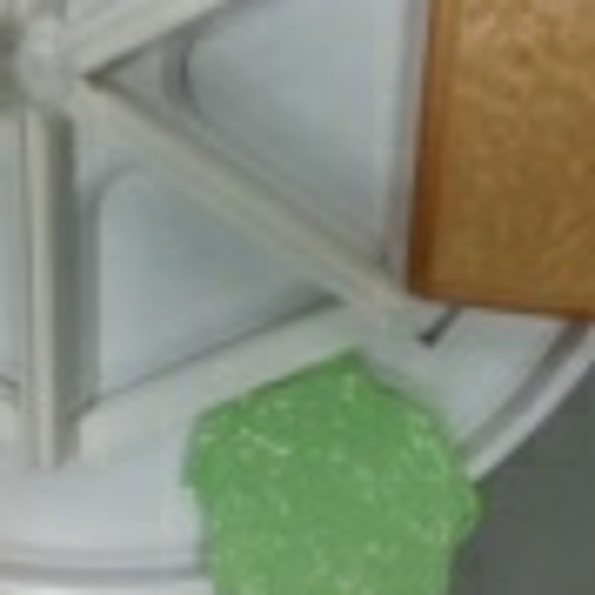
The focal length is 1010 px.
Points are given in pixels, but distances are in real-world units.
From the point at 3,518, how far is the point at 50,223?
88 millimetres

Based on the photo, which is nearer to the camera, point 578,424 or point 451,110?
point 451,110

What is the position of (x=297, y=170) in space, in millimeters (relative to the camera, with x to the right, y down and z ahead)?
(0, -28, 227)

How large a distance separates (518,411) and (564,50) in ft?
0.28

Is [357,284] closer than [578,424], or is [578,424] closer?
[357,284]

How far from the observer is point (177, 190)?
0.753 feet

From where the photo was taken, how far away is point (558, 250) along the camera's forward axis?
211 mm

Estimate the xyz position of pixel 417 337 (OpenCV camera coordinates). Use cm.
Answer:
(2.9, 1.0, 24.0)

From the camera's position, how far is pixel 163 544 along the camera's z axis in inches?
10.25

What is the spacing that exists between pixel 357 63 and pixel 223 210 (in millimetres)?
43

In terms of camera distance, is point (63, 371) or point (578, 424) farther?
point (578, 424)

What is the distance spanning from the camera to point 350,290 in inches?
8.48

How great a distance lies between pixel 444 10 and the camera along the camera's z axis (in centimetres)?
20.2

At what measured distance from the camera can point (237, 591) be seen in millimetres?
250

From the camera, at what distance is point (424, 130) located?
21.1 cm

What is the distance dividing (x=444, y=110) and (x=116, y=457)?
118mm

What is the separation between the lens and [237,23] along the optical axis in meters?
0.22

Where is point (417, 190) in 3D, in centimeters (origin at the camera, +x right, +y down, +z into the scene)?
(2.5, -2.3, 21.5)

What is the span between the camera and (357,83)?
0.22m

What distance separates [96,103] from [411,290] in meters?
0.08

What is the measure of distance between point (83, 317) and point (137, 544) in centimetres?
6.4
